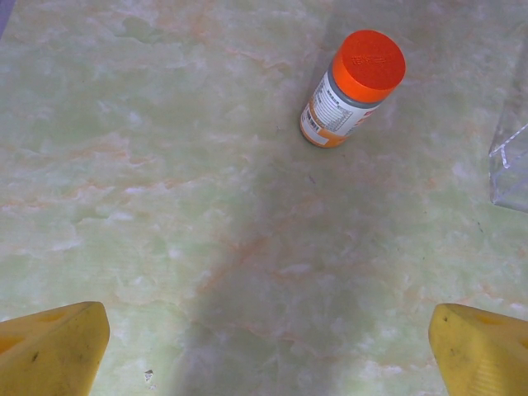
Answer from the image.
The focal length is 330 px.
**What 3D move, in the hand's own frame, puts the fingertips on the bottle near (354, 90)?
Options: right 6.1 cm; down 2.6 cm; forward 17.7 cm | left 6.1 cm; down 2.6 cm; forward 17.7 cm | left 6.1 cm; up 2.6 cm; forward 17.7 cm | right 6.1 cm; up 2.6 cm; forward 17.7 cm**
right 6.1 cm; up 2.6 cm; forward 17.7 cm

